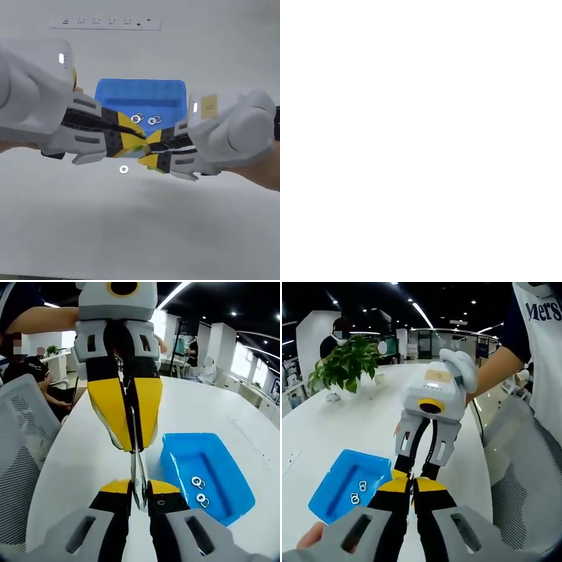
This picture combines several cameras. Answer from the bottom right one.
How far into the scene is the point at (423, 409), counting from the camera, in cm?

Estimated at 13.0 cm.

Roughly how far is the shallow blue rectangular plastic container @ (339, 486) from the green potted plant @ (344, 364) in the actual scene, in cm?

The distance is about 45.7 cm.

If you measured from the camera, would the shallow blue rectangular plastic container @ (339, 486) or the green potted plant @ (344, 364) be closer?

the shallow blue rectangular plastic container

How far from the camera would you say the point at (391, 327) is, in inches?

About 59.9 in from the camera.

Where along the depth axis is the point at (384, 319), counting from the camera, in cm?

The camera is 130.4 cm from the point at (384, 319).

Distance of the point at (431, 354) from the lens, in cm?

It's roughly 581.7 cm from the lens.

